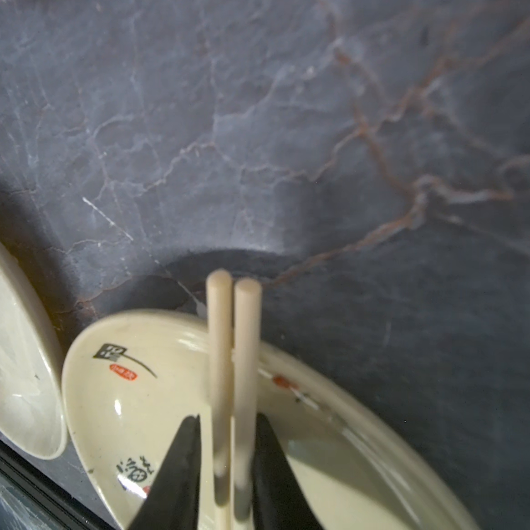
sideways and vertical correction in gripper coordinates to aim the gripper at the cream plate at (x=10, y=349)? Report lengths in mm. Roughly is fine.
The in-plane displacement from the gripper axis to the cream plate at (x=10, y=349) amounts to 126 millimeters left and 36 millimeters down.
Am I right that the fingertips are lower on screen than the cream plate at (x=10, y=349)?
Yes.
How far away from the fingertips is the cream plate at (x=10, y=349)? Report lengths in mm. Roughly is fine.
From the fingertips, the distance to the cream plate at (x=10, y=349) comes to 150 millimeters.
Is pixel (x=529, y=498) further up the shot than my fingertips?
No.
